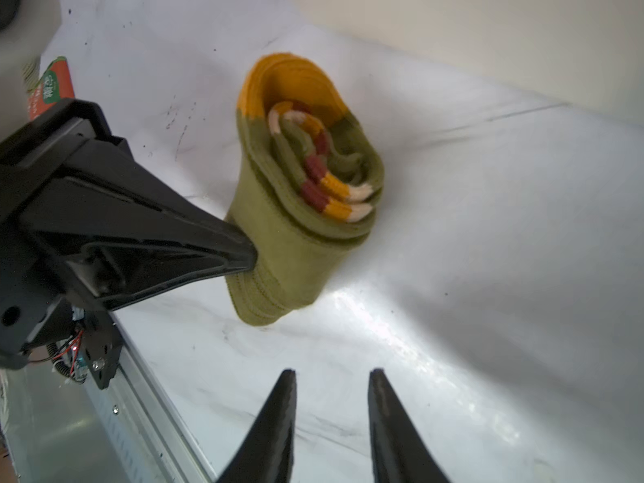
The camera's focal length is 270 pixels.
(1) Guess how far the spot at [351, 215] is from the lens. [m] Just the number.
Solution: 0.101
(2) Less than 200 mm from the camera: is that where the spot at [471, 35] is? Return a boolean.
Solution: true
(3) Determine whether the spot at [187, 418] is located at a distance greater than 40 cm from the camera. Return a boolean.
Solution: false
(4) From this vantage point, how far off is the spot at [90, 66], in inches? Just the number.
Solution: 12.0
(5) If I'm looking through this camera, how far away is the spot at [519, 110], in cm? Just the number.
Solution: 10.1
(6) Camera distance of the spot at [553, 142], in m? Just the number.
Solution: 0.097
